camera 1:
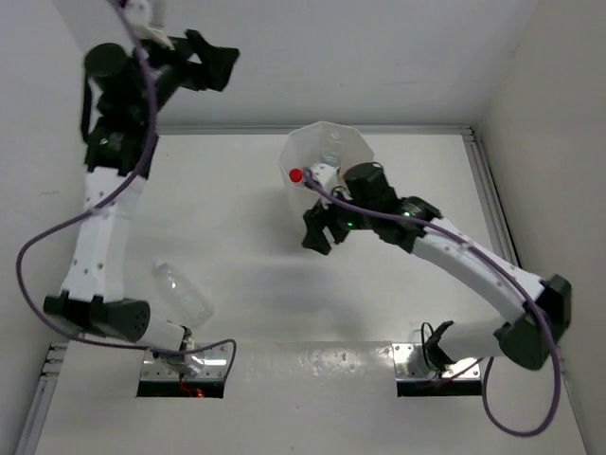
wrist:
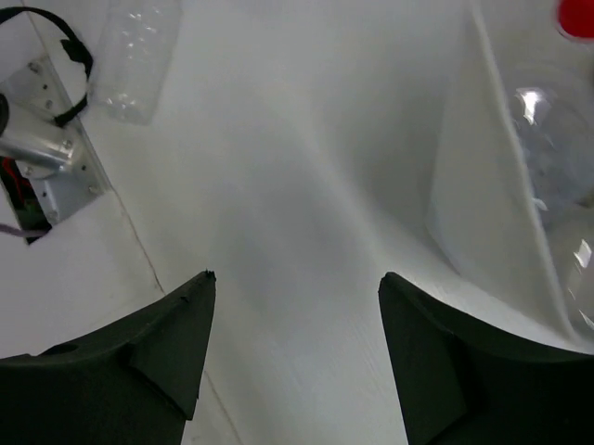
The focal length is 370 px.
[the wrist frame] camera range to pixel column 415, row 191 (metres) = 0.366
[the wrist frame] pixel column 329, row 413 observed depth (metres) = 0.362
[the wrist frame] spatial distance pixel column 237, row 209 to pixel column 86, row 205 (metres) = 0.185
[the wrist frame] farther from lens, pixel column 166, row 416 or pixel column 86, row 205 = pixel column 86, row 205
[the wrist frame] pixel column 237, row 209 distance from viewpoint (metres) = 0.397
